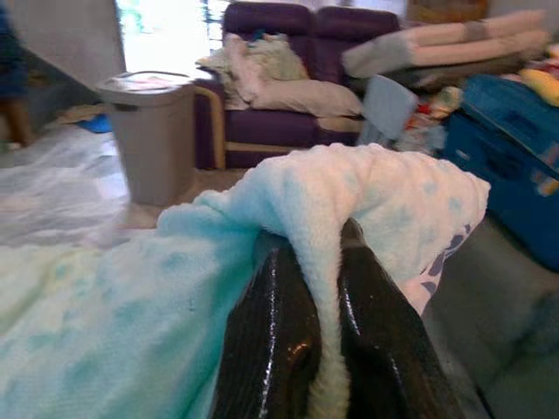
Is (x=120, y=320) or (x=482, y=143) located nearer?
(x=120, y=320)

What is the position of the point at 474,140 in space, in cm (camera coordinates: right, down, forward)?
(56.8, -18.9, 104.4)

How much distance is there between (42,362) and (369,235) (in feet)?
0.329

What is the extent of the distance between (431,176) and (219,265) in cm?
8.6

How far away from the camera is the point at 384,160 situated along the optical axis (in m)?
0.123

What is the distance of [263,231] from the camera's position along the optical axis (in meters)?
0.095

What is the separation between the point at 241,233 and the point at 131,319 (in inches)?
1.48

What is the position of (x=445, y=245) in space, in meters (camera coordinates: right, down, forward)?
(0.060, 0.015, 0.129)

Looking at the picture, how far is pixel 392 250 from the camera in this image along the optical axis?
0.379 ft

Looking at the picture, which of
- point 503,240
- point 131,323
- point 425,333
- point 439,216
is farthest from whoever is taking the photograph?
point 503,240

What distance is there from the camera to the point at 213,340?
0.093 meters

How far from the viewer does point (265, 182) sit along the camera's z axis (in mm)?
91

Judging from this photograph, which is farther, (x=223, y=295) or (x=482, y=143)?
(x=482, y=143)

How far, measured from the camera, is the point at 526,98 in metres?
0.922

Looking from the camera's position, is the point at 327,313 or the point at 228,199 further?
the point at 228,199

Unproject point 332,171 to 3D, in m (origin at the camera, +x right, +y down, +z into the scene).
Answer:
(0.014, -0.009, 0.096)

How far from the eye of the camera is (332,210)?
78 millimetres

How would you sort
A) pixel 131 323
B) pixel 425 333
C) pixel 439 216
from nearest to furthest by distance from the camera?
pixel 425 333 < pixel 131 323 < pixel 439 216

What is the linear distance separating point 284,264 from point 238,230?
0.136 ft

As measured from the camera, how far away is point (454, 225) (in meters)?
0.134

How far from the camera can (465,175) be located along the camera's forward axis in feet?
0.493

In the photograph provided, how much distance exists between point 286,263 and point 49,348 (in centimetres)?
8.2

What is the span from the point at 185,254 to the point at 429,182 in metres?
0.090
